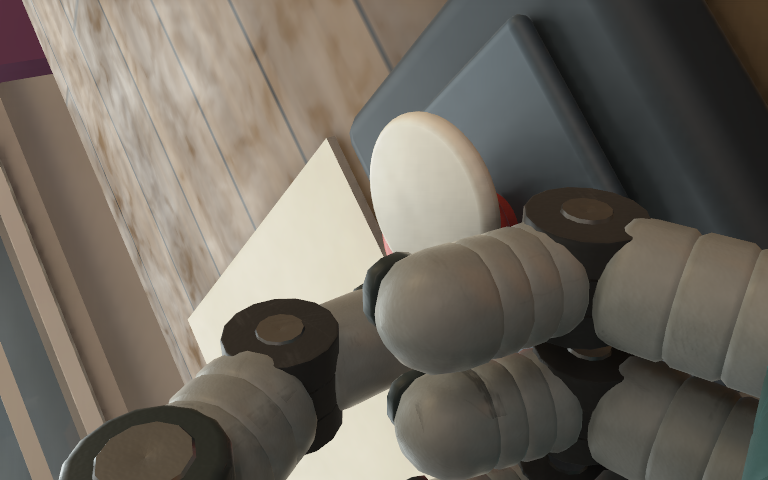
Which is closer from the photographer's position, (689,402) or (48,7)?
(689,402)

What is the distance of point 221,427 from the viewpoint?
0.103m

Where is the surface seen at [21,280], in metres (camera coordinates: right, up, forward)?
(-0.623, -0.070, 1.222)

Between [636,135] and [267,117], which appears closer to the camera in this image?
[636,135]

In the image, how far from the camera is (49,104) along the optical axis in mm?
1352

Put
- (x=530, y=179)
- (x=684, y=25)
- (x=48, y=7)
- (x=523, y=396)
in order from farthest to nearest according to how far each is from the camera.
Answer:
(x=48, y=7)
(x=530, y=179)
(x=684, y=25)
(x=523, y=396)

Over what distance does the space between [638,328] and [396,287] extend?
0.029m

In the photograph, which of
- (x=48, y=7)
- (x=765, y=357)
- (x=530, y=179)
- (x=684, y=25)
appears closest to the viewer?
(x=765, y=357)

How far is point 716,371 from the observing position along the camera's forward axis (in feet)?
0.270

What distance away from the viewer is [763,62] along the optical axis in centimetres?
14.2

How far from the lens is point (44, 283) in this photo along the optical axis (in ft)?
3.612

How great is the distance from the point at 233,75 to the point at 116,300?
3.412 ft

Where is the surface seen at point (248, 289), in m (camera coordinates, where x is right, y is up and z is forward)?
(-0.076, -0.028, 0.398)

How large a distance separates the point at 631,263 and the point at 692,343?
0.037 ft

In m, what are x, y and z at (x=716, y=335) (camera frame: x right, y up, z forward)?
(0.037, -0.011, 0.079)

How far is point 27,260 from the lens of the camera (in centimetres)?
110.2

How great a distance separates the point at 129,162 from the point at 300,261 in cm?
25.5

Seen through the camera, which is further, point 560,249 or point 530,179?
point 530,179

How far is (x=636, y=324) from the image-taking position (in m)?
0.084

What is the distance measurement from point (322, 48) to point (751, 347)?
0.220 meters

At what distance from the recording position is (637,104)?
0.136 metres

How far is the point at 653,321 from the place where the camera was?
0.273 ft
